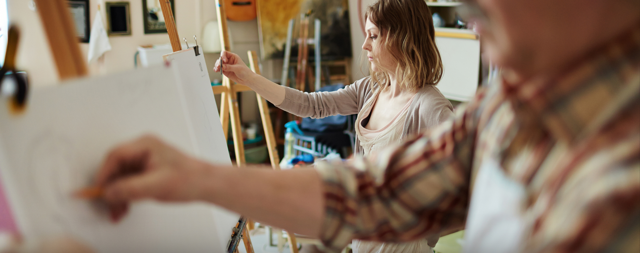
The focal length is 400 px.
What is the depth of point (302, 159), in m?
2.562
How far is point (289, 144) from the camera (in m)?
3.219
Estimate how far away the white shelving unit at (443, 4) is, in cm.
289.1
